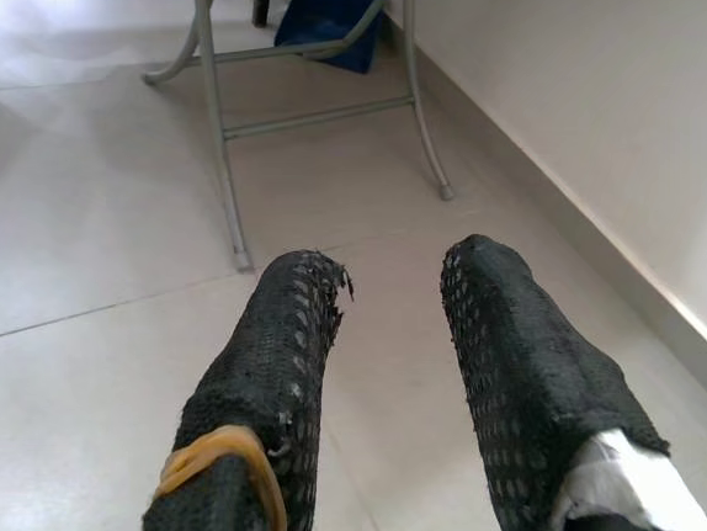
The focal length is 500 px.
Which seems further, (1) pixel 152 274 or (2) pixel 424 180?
(2) pixel 424 180

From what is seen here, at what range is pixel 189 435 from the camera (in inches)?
2.96

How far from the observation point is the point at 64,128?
3.187 feet

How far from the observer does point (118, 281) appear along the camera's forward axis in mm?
823

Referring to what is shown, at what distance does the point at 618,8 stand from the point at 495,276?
1080 mm

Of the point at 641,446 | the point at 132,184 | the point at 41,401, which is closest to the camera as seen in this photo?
the point at 641,446

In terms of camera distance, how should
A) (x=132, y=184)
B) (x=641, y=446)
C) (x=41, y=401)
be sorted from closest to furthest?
(x=641, y=446)
(x=41, y=401)
(x=132, y=184)

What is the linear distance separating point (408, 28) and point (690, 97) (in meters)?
0.514

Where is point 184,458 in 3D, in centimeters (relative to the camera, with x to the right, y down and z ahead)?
(-2.5, 2.8, 7.3)

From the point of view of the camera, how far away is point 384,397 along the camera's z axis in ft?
2.607

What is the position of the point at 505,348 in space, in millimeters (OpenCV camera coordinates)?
(20, 11, 67)

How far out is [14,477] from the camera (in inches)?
24.60

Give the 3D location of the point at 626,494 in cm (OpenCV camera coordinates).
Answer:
(3.3, 2.8, 6.2)

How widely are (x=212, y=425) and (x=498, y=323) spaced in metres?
0.044

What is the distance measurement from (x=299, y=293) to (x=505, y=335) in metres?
0.031

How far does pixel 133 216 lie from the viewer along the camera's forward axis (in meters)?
0.891

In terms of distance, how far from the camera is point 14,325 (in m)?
0.745

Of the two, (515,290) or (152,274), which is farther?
(152,274)

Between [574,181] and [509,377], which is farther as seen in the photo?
[574,181]

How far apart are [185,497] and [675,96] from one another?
1.073m

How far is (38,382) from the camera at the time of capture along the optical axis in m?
0.699

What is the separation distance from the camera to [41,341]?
0.739 metres
